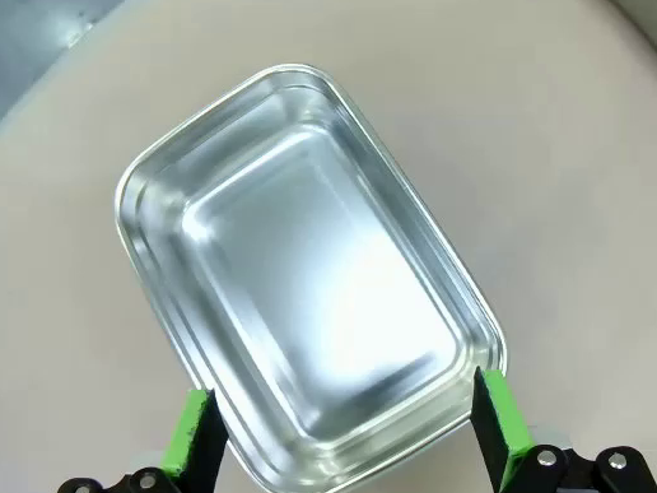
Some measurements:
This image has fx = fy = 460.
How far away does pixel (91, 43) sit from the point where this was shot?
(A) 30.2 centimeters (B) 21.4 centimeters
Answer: A
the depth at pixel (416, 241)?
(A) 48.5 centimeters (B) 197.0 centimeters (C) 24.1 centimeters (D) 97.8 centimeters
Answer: C
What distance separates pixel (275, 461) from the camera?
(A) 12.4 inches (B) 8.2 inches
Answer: B
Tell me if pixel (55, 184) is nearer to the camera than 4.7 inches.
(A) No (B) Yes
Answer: A
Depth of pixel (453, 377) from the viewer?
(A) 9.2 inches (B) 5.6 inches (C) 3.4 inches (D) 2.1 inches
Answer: A
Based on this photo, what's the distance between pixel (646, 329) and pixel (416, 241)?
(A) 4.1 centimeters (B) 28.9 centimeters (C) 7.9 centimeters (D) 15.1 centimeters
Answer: D
